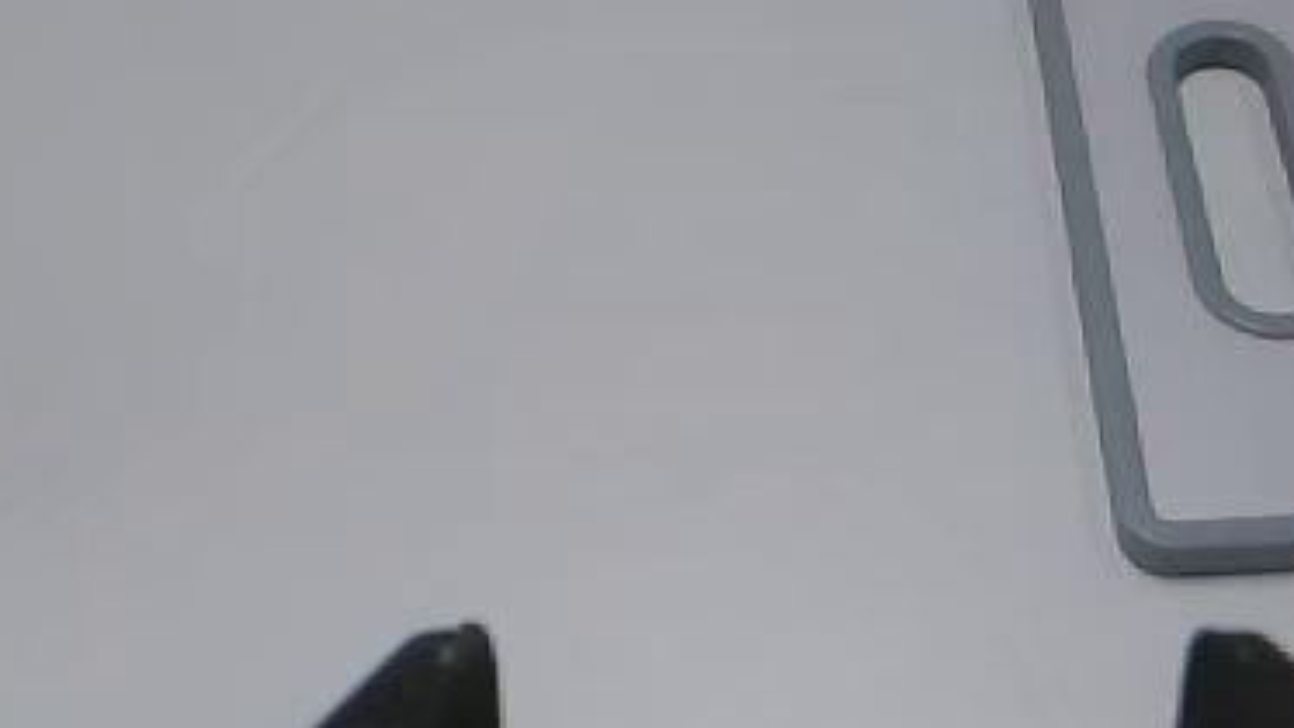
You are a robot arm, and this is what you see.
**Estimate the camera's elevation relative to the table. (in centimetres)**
It's 33.4cm up.

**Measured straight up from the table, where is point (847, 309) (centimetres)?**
Its height is 0.0cm.

